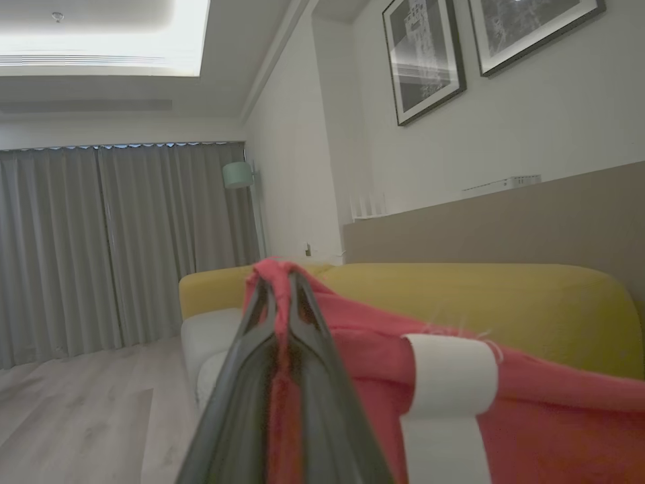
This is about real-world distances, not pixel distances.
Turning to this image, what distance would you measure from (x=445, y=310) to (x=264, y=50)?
2.57 meters

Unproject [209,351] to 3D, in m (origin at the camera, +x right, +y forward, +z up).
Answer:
(-0.543, 1.513, -0.533)

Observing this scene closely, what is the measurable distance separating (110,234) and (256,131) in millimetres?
1821

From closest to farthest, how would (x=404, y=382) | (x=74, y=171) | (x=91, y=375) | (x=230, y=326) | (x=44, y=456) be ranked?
(x=404, y=382) < (x=44, y=456) < (x=230, y=326) < (x=91, y=375) < (x=74, y=171)

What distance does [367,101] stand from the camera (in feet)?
6.90

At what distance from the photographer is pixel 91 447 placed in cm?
132.1

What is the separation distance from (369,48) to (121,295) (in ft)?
10.04

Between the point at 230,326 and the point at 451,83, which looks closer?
the point at 451,83

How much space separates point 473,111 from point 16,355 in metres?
4.04

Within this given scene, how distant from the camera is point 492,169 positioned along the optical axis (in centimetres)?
141.8

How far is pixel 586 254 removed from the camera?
2.929 feet

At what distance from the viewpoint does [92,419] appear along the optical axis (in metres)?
1.57

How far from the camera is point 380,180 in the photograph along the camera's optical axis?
2081 mm

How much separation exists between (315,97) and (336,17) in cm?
49.4

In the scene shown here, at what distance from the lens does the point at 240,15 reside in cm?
223.2

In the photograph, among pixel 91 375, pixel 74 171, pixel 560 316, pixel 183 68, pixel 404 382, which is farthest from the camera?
pixel 74 171

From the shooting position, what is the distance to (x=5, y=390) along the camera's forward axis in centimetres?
205.9

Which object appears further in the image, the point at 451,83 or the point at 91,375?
the point at 91,375

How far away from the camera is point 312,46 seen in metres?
2.07

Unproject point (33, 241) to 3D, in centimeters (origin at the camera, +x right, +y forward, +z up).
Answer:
(-276.9, 279.5, 1.2)

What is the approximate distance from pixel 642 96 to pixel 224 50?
2.53 m

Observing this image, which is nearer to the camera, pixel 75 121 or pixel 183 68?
pixel 183 68

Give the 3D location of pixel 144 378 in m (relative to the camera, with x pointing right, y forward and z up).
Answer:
(-1.244, 2.126, -0.966)
